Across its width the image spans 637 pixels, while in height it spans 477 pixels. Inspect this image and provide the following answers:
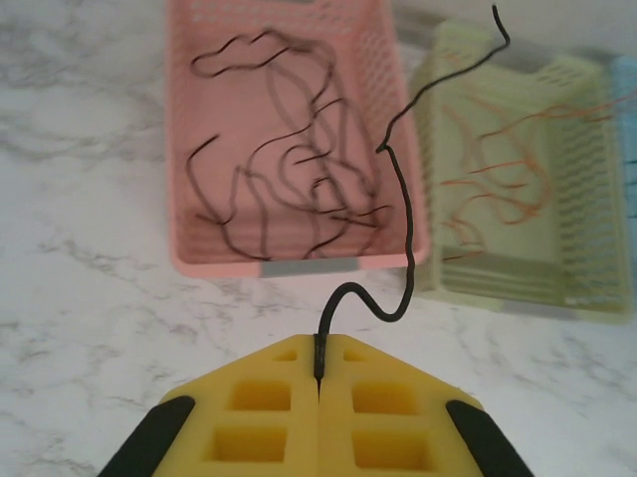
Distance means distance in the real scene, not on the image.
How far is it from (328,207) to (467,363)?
0.715ft

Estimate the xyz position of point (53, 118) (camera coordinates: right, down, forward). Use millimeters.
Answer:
(-251, -113, 366)

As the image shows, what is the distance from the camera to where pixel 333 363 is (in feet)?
0.25

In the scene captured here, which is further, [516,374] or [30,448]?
[516,374]

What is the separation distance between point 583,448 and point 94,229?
0.54 m

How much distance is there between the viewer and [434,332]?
403mm

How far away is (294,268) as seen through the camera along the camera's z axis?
11.85 inches

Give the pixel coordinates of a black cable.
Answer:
[410,243]

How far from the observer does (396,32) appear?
0.49 meters

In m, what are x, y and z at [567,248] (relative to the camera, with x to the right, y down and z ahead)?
(0.288, 0.013, 0.440)

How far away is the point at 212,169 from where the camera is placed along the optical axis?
1.260ft

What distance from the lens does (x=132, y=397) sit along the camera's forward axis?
32.6cm

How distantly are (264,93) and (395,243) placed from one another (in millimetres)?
213

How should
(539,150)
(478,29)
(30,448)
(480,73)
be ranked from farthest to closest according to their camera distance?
(539,150) → (480,73) → (478,29) → (30,448)

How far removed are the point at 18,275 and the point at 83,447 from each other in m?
0.15

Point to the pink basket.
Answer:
[214, 263]

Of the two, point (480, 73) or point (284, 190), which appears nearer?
point (284, 190)

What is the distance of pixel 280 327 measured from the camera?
368 millimetres

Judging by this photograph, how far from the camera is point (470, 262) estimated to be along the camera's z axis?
1.402ft
